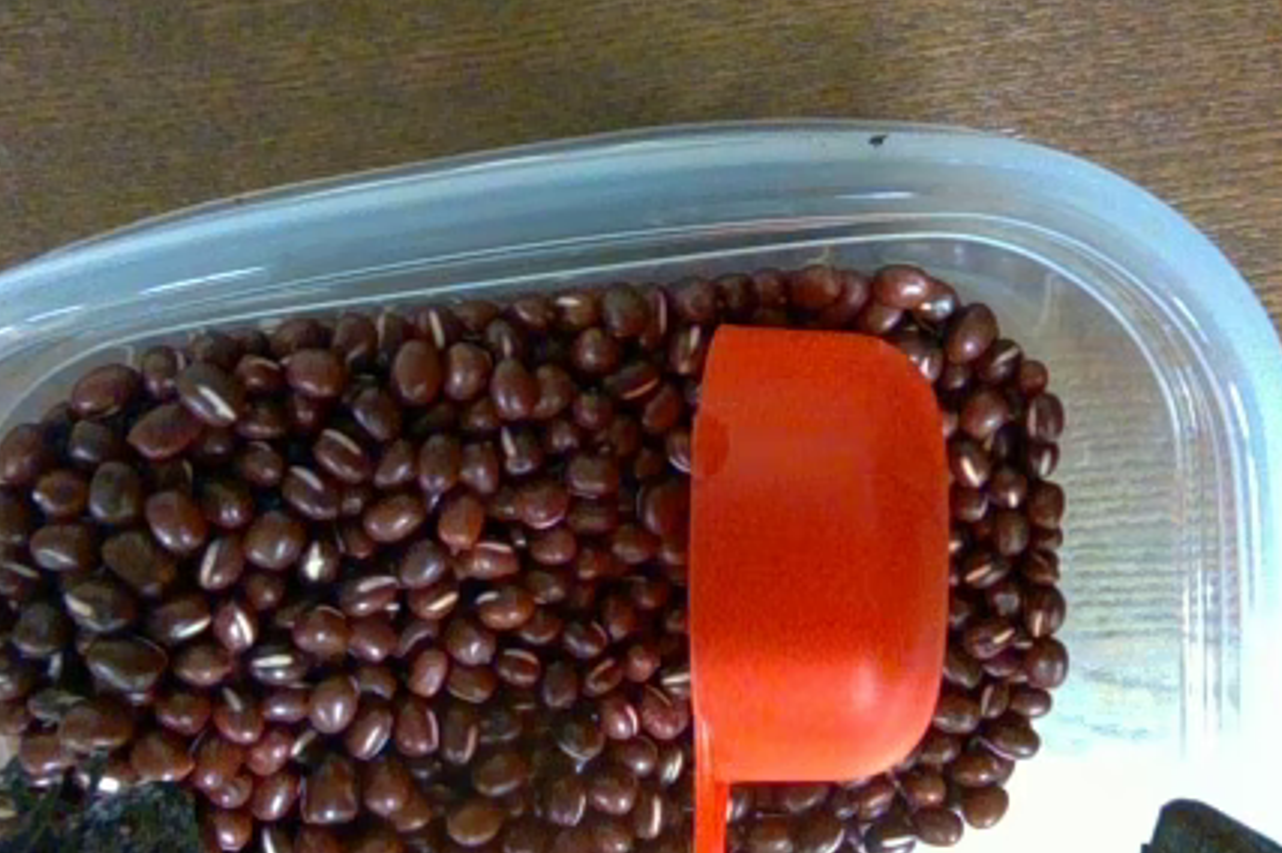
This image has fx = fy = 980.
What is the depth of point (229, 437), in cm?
11.5
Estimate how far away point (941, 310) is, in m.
0.127
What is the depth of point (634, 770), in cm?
13.3
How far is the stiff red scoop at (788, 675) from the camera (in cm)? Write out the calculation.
Physical size ≈ 2.8 cm
Edges: (692, 675), (941, 675)
Apparent size = 941 - 692 = 249 px
Distance = focal length * physical size / apparent size = 980 * 2.8 / 249 = 11.0 cm
